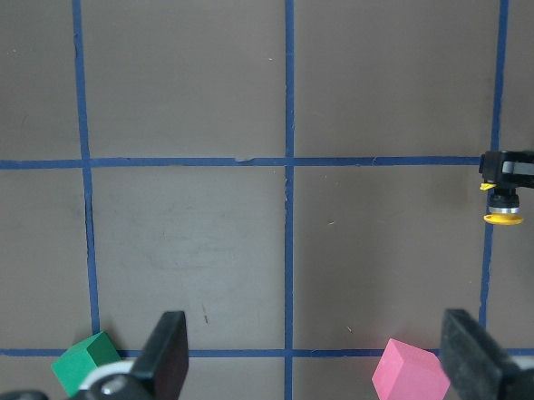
What's the sideways correction so the jaws line up with the yellow cap @ (496, 218)? Give it in inches.
Answer:
8.0 inches to the right
How much farther forward along the approach axis is the yellow cap @ (496, 218) than the fingertips? Give it in inches.
Answer:
11.2 inches
